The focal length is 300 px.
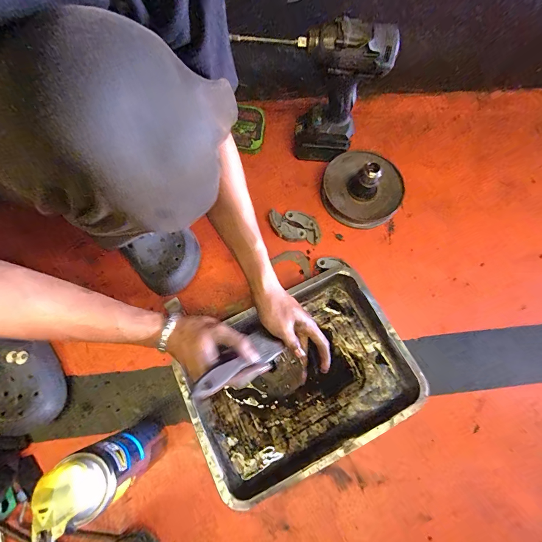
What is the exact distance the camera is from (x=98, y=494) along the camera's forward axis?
29.5 cm

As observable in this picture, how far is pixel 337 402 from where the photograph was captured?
496mm

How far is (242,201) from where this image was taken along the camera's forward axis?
1.429 ft

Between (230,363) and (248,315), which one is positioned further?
(248,315)

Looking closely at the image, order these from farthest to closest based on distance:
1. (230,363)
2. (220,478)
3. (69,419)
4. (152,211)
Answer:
(69,419) → (220,478) → (230,363) → (152,211)

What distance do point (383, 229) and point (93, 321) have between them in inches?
20.55

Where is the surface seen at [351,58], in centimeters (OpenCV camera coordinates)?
(11.8, -30.9, 43.9)

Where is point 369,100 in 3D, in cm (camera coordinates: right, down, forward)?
(23.1, -40.0, 70.6)

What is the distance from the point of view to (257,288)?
1.403 ft

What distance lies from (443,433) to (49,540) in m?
0.530

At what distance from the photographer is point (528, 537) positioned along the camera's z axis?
457mm

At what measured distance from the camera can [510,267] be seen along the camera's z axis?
0.644m

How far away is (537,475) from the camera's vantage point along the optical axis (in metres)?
0.484

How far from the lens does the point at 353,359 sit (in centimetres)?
52.3

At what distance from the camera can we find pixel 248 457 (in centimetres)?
46.7

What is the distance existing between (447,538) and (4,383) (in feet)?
2.282

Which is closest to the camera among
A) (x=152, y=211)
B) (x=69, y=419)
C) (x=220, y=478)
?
(x=152, y=211)

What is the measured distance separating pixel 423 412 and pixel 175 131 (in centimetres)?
55.3

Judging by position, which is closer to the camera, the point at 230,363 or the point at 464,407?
the point at 230,363

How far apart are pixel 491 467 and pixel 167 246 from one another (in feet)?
2.118

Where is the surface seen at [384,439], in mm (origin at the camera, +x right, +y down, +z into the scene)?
(184, 273, 489)

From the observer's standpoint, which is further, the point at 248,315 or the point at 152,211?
the point at 248,315

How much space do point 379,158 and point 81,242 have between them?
59.1 centimetres
